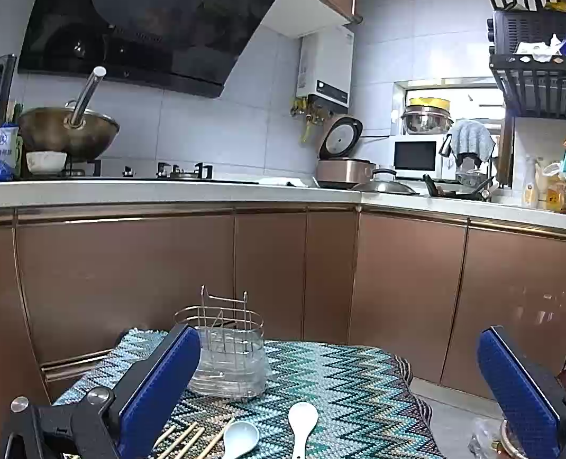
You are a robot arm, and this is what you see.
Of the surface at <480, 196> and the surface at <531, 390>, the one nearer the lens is the surface at <531, 390>.
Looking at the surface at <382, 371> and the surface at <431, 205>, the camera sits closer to the surface at <382, 371>.
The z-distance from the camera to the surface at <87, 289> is 603 millimeters.
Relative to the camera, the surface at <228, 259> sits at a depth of 867 millimeters.
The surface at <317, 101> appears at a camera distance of 1652 millimeters.
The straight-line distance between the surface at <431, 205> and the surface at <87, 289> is 1067 millimeters.
